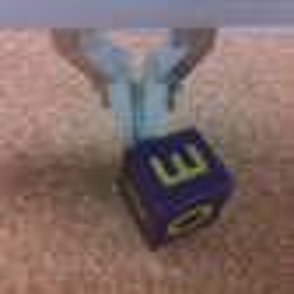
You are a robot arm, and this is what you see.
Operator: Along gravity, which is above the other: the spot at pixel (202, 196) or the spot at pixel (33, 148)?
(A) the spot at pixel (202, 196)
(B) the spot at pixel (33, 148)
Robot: A
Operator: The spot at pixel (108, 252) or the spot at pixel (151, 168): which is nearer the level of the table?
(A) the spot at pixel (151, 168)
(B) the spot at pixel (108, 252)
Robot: B
